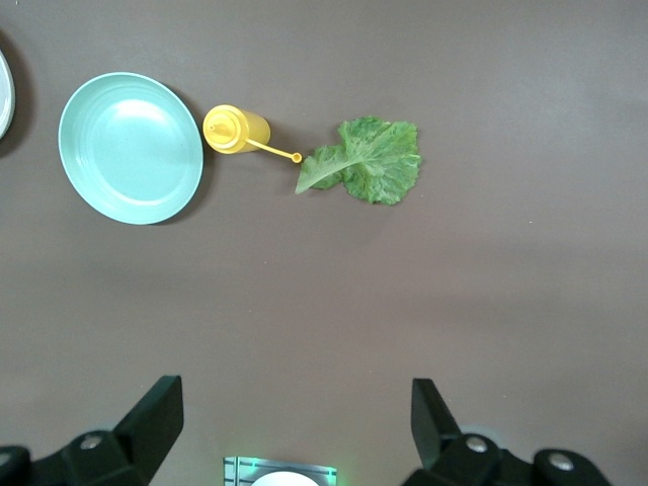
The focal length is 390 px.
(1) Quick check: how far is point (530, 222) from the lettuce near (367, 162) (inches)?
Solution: 9.7 inches
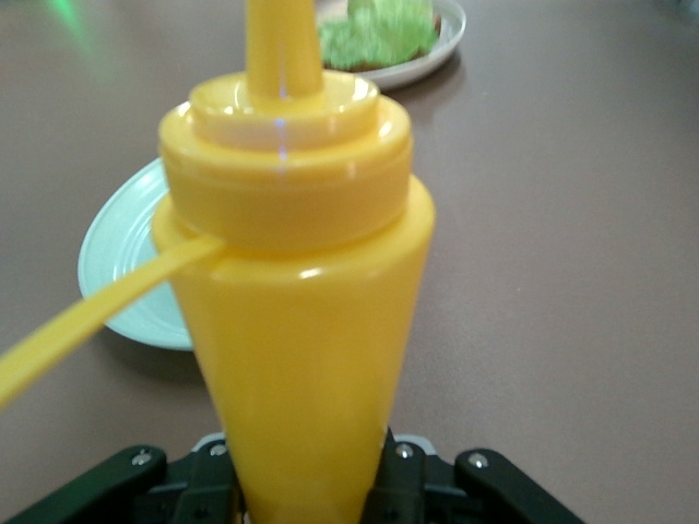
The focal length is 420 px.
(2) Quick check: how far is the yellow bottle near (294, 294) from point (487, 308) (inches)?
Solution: 6.8 inches
